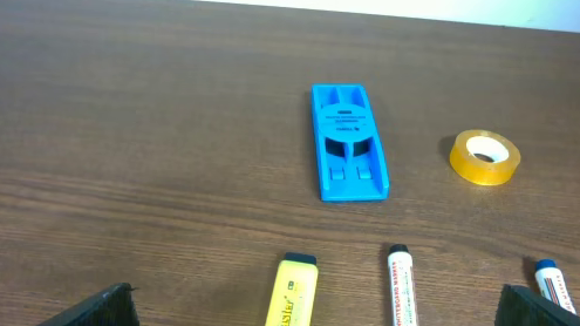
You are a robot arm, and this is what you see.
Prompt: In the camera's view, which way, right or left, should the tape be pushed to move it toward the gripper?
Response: left

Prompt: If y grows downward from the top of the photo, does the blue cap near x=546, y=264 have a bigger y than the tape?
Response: yes

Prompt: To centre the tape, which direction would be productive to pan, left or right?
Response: right

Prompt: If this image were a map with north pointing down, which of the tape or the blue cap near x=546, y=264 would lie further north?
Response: the blue cap

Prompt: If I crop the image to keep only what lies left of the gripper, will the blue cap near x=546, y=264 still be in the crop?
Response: no

